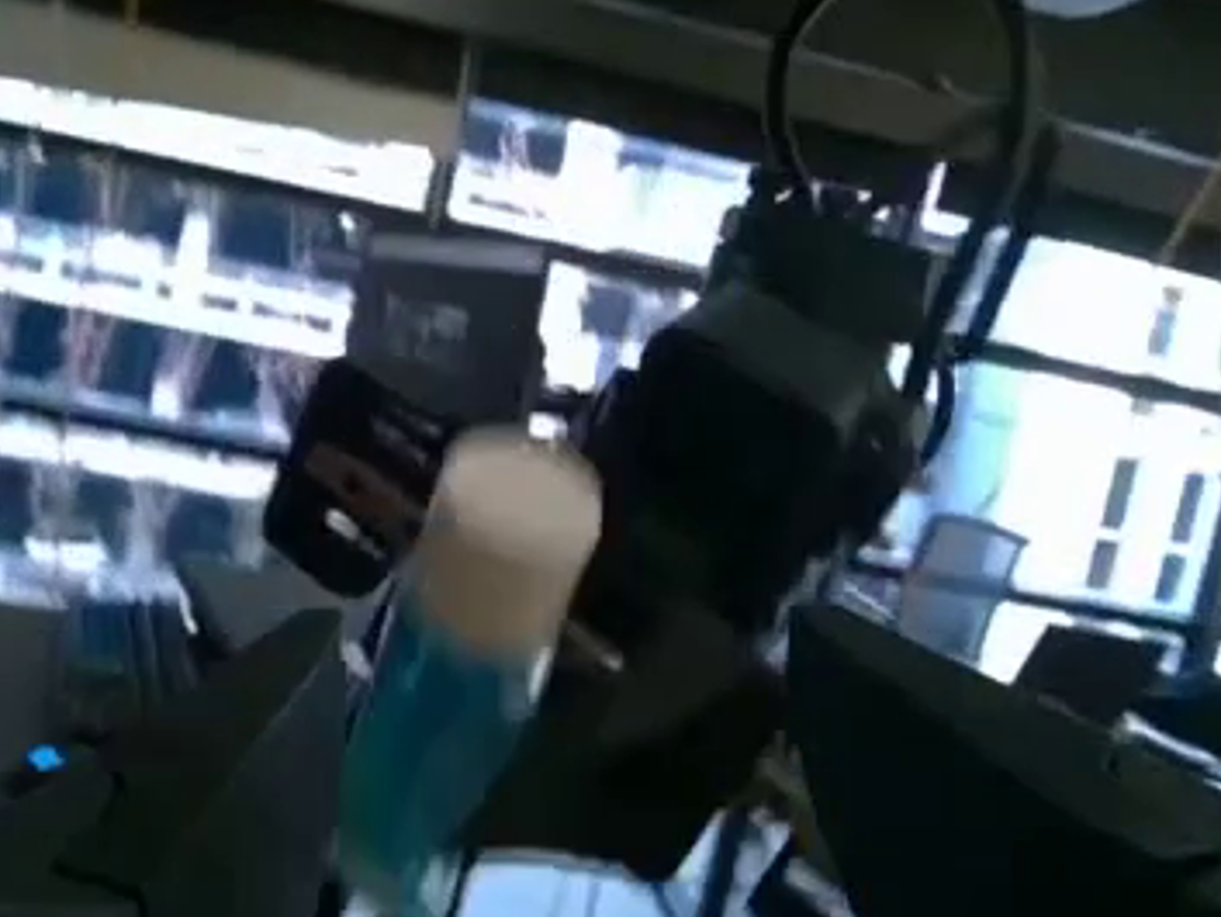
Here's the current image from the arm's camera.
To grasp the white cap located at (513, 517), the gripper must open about 0.020 m.
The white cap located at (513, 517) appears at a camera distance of 0.141 m.
